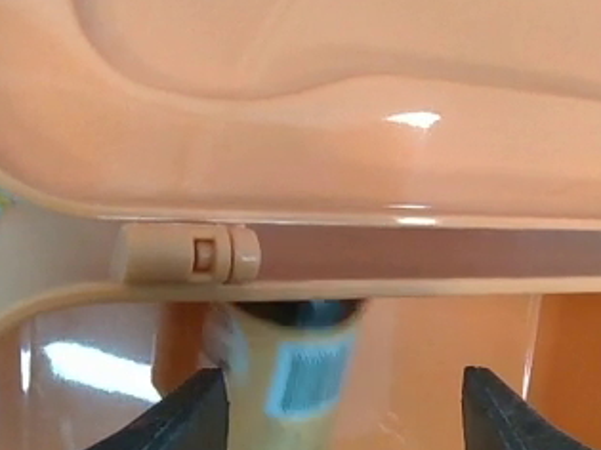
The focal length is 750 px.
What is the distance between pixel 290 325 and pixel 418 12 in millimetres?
68

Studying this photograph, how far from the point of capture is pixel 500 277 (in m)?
0.130

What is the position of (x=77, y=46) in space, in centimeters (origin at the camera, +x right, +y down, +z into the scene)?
(-3.3, -2.6, 11.7)

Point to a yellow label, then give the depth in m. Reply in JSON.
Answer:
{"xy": [279, 395], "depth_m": 0.166}

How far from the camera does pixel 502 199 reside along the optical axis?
5.66 inches

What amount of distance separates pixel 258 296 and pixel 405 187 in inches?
1.52

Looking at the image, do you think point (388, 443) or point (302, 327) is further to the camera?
point (388, 443)

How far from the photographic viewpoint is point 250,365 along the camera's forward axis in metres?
0.163

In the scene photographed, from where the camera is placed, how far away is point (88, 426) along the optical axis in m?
0.212

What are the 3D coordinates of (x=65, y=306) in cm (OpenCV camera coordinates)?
(-3.2, 1.1, 10.6)

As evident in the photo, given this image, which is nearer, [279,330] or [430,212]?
[430,212]

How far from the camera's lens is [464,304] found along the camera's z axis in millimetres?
279

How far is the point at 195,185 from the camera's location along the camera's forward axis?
12.0 cm

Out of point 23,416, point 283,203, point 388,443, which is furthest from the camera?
point 388,443

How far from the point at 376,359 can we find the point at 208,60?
0.164 meters

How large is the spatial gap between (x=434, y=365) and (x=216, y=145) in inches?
7.21

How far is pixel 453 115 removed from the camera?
142 mm

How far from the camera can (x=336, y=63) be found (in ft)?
0.466
